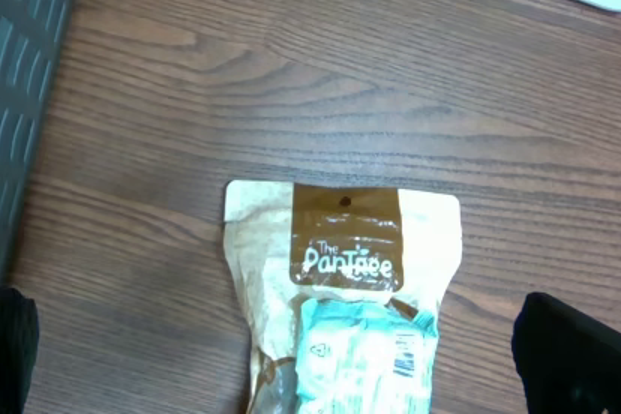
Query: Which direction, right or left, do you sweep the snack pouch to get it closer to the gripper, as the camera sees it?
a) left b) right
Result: a) left
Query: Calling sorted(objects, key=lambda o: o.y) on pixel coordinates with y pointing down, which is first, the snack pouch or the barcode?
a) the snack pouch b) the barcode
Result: a) the snack pouch
